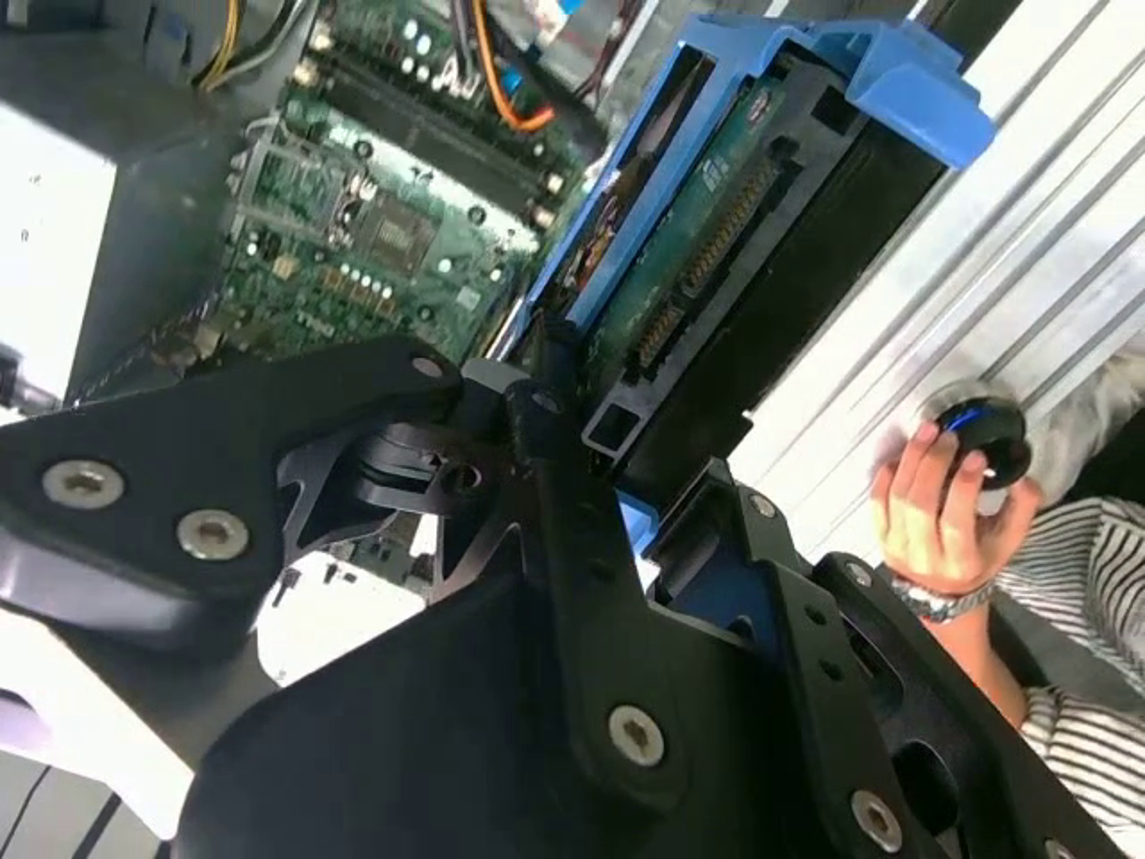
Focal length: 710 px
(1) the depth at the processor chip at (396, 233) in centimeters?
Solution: The distance between the lens and the processor chip at (396, 233) is 43.8 centimetres.
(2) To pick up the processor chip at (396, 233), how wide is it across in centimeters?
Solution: A grasp on the processor chip at (396, 233) requires a jaw opening of about 4.5 centimetres.
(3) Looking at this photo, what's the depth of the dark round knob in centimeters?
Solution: Relative to the camera, the dark round knob sits at a depth of 46.1 centimetres.
